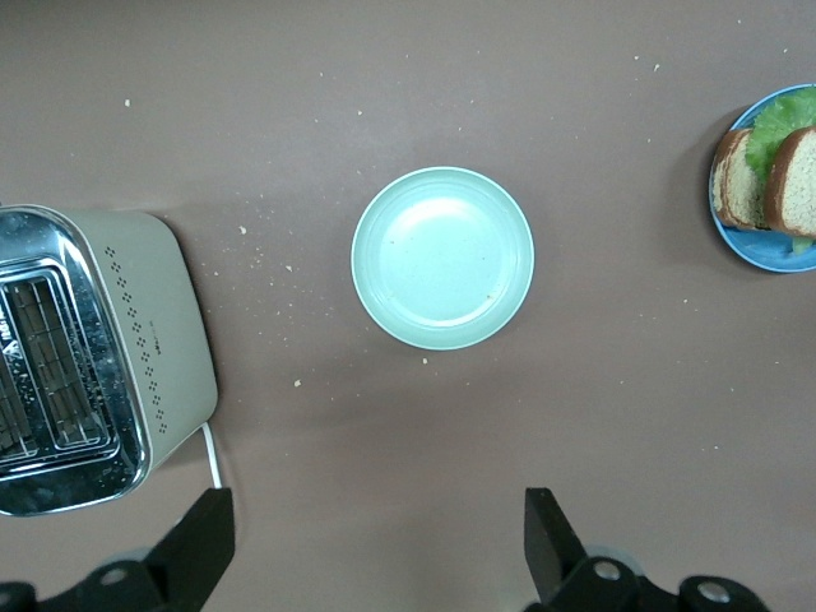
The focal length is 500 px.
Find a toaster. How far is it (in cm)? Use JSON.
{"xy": [109, 376], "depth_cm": 39.1}
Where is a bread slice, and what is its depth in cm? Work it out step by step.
Location: (792, 179)
Endpoints: (790, 134), (790, 235)
Span in pixels = 235 - 134 = 101 px
Actual span ≈ 9.9 cm
Distance from the camera = focal length · actual span / span in pixels = 500 · 9.9 / 101 = 49.0 cm
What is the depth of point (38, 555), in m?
0.611
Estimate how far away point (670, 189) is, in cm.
55.6
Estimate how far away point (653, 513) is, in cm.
62.0
